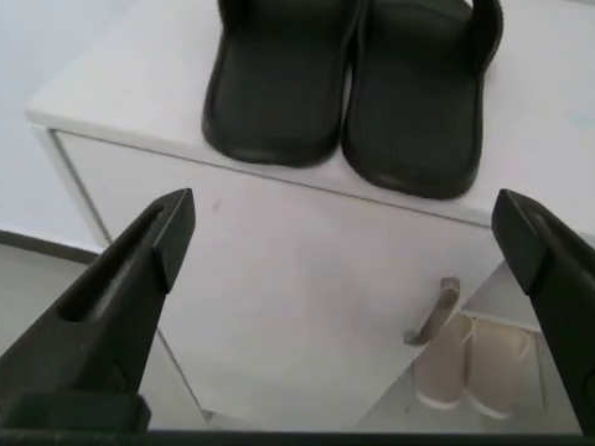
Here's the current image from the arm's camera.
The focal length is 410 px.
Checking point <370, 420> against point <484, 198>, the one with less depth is point <484, 198>.
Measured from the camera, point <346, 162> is 25.0 cm away.
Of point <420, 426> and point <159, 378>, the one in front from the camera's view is point <420, 426>.
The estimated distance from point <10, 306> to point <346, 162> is 106.6 cm.
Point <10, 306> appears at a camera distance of 100.2 cm.
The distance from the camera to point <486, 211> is 23.3 cm.
